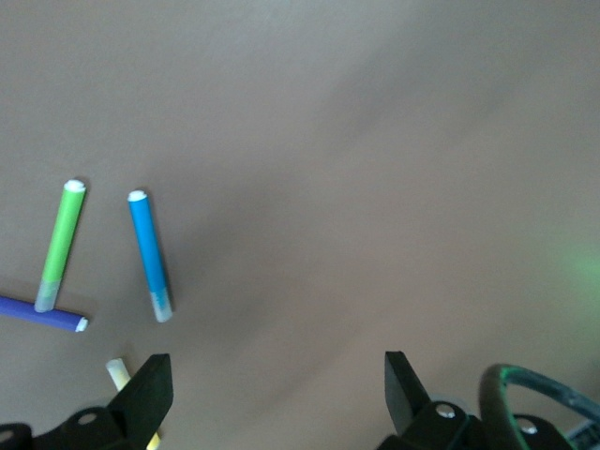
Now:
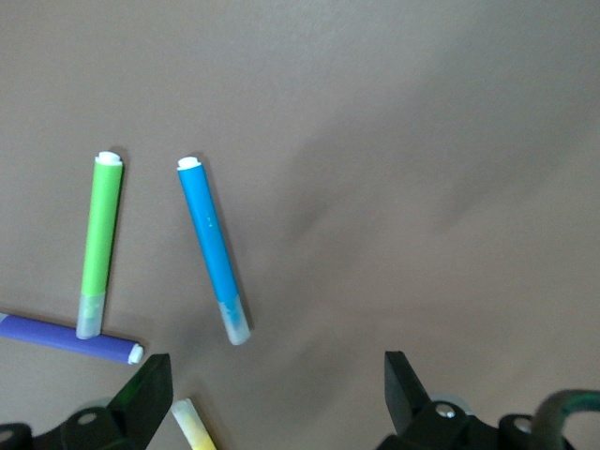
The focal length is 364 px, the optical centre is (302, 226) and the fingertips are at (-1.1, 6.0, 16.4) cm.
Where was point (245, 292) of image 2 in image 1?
[171, 285]
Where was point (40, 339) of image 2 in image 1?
[3, 311]
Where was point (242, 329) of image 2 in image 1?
[166, 311]
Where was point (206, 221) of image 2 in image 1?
[146, 238]
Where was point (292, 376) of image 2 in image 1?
[201, 344]
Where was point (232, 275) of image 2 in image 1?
[162, 274]
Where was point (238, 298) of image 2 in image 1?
[166, 290]
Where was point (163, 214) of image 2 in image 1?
[114, 225]
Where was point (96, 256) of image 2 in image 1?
[57, 253]
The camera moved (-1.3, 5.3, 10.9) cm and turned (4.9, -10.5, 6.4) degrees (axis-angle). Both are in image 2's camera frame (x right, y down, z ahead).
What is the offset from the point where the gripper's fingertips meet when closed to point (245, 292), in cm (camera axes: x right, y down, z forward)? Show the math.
In image 1: (171, 285)
Lens distortion: small
With the camera's turn undone = (171, 285) rotated by (-4.9, 10.5, -6.4) degrees = (249, 324)
Shift in y = 324 - 292 = 32 px
Pixels from centre = 324 - 226 = 98 px
Depth = (focal length * move down - pixels from centre * move ahead) / shift = (364 * 5.3 - 98 * 10.9) / 32 = (1929.2 - 1068.2) / 32 = 861 / 32 = 26.9 cm
Right of the camera = (x - centre x) * depth / focal length = (245 - 302) * 26.9 / 364 = -4.2 cm
Down from the camera = (y - centre y) * depth / focal length = (292 - 226) * 26.9 / 364 = 4.9 cm
Offset = (right, down, depth) - fingertips = (-4.2, 4.9, 26.9) - (-1.1, 6.0, 16.4) = (-3.1, -1.1, 10.5) cm
Between the fingers? no
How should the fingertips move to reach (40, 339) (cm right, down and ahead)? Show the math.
In image 1: (3, 311)
Lens distortion: small
With the camera's turn undone = (3, 311) rotated by (-4.9, 10.5, -6.4) degrees = (107, 359)
Shift in x = 107 - 40 = 67 px
Pixels from centre = 107 - 302 = -195 px
Depth = (focal length * move right - pixels from centre * move ahead) / shift = (364 * (-1.3) - (-195) * 10.9) / 67 = (-473.2 - (-2125.5)) / 67 = 1652.3 / 67 = 24.7 cm
Right of the camera ≈ -18.0 cm
Down from the camera ≈ 7.8 cm
Offset = (right, down, depth) - fingertips = (-18.0, 7.8, 24.7) - (-1.1, 6.0, 16.4) = (-16.9, 1.8, 8.3) cm
Between the fingers? no
